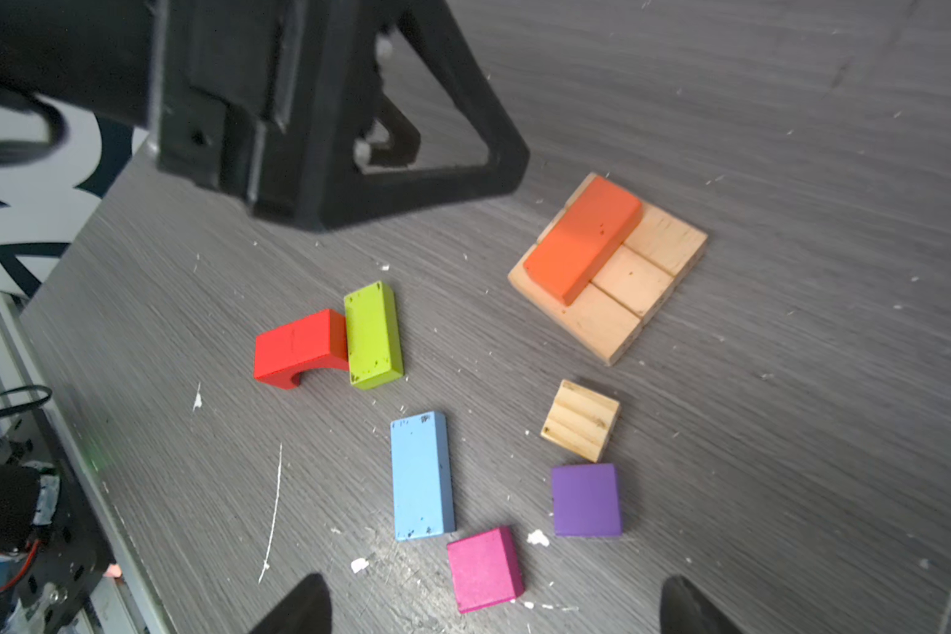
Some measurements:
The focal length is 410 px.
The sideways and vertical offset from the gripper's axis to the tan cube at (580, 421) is 0.042 m to the right and 0.028 m down.
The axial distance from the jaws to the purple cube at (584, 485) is 0.082 m.
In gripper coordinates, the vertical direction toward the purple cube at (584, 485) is down.
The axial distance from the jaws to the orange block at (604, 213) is 0.156 m.
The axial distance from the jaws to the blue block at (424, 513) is 0.095 m.
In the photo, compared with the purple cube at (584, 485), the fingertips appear lower.
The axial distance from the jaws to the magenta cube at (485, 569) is 0.070 m.
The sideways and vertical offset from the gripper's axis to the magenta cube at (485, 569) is 0.004 m to the left and 0.083 m down.
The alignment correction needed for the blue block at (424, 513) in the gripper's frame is 0.036 m to the left and 0.075 m down.
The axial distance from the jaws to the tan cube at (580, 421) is 0.103 m.
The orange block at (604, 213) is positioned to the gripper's right.
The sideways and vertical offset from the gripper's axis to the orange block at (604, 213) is 0.057 m to the right and 0.054 m up.
